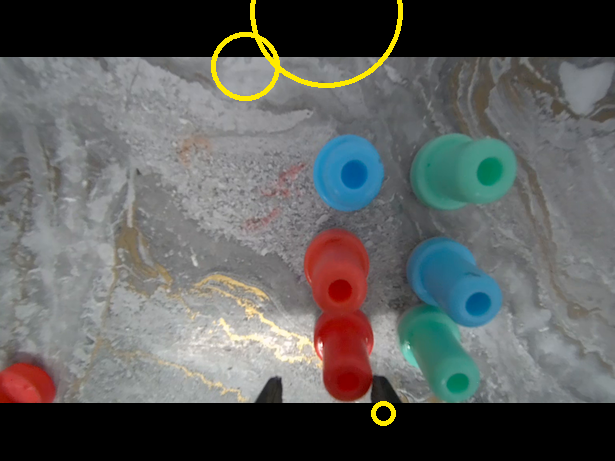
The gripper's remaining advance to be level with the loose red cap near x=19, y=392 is 0.021 metres.
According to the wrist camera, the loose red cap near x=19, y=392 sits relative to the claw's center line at 0.032 metres down.
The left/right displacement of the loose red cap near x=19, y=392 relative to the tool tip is 0.153 metres to the left.
